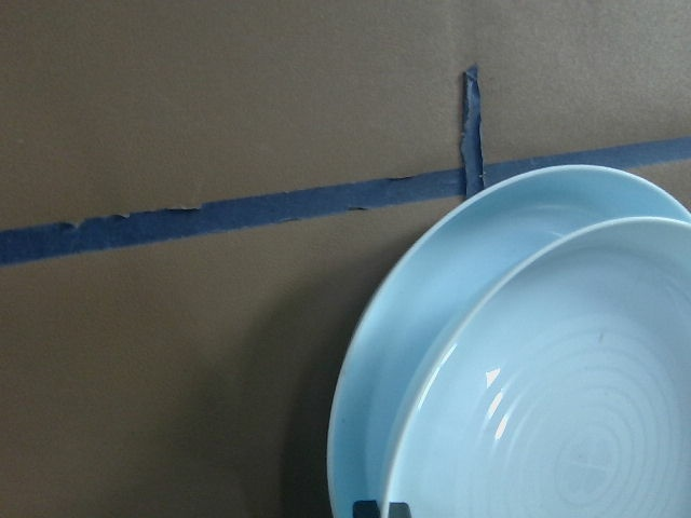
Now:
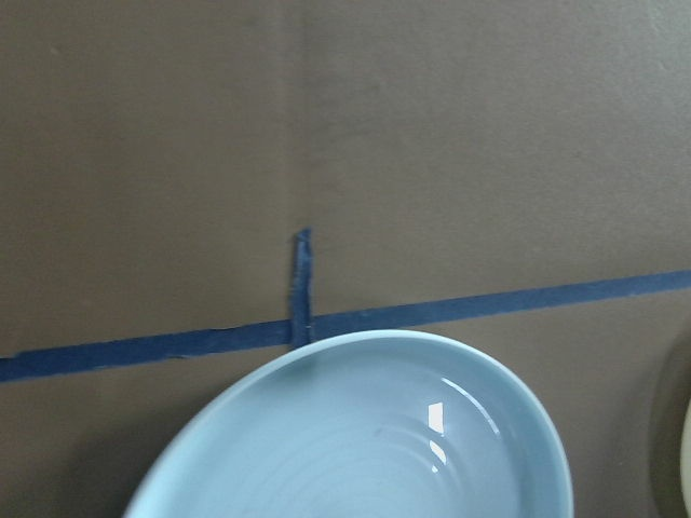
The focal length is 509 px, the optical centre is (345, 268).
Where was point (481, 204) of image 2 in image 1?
[638, 42]
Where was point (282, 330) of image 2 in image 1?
[456, 180]
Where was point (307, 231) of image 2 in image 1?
[474, 69]
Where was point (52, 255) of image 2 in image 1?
[229, 95]
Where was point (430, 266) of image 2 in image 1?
[592, 110]
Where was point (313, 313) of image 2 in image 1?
[485, 161]
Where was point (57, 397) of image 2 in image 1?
[245, 253]
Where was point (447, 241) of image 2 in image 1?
[608, 82]
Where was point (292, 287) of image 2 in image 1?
[463, 132]
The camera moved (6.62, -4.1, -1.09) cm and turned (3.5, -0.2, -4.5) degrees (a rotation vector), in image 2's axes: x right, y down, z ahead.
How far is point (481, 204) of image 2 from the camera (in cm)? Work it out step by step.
Match in image 1: (638, 42)
Lens distortion: small
With the camera's turn undone = (638, 42) rotated by (-3.5, 0.2, 4.5) degrees = (649, 101)
Shift in x = 649 - 481 = 168 px
Pixels from centre = 649 - 345 = 304 px
Depth = (focal length · move right - pixels from centre · move ahead) / shift = (509 · 6.62 - 304 · (-1.09)) / 168 = (3369.58 - (-331.36)) / 168 = 3700.94 / 168 = 22.0 cm
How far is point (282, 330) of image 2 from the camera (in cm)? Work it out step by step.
Match in image 1: (456, 180)
Lens distortion: small
With the camera's turn undone = (456, 180) rotated by (-3.5, 0.2, 4.5) degrees = (462, 221)
Shift in x = 462 - 282 = 180 px
Pixels from centre = 462 - 345 = 117 px
Depth = (focal length · move right - pixels from centre · move ahead) / shift = (509 · 6.62 - 117 · (-1.09)) / 180 = (3369.58 - (-127.53)) / 180 = 3497.11 / 180 = 19.4 cm
